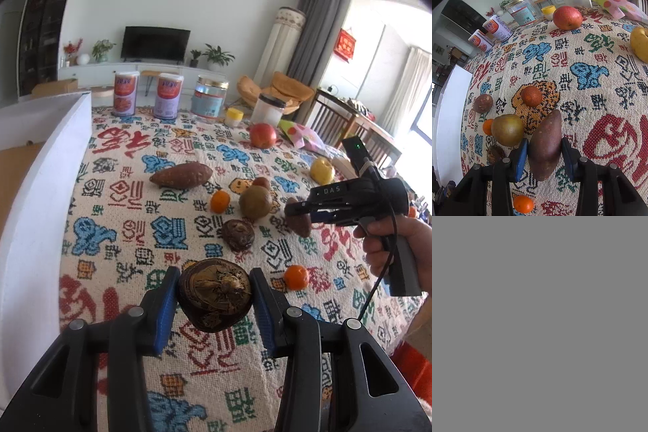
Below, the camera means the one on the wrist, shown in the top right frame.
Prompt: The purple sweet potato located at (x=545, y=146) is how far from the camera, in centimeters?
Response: 9.9 cm

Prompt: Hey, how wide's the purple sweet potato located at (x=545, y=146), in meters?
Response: 0.035 m

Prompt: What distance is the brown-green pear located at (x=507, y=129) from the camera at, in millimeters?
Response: 123 mm

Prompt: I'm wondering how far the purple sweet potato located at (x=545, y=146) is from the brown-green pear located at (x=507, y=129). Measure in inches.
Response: 2.1 in

